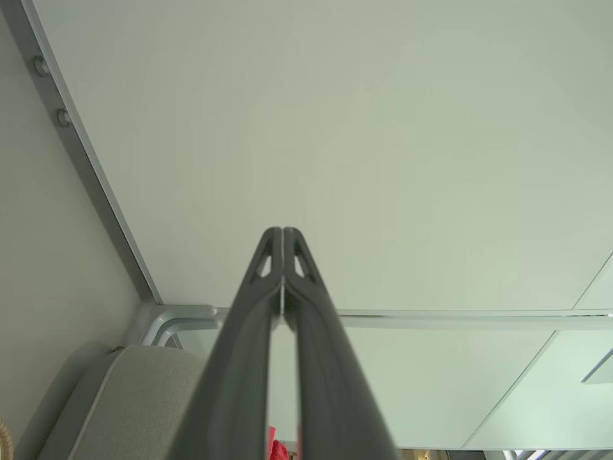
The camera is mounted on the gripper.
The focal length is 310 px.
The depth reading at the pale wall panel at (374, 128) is 22.2 inches.
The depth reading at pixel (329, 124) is 22.1 inches.
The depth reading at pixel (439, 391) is 43.9 inches.
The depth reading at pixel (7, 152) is 18.4 inches.
